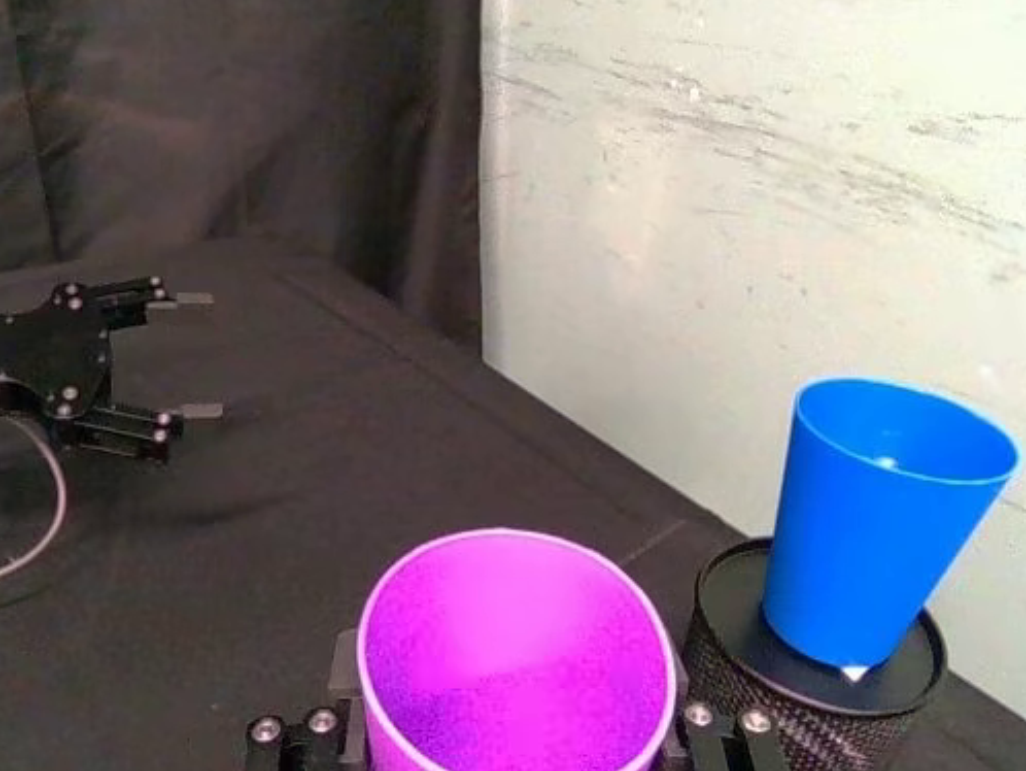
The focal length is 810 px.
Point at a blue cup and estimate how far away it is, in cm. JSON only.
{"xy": [864, 516], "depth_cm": 23.3}
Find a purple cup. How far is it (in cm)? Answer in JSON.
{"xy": [516, 658], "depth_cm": 16.8}
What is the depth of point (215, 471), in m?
0.504
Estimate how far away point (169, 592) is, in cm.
41.1
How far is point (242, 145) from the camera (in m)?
0.857
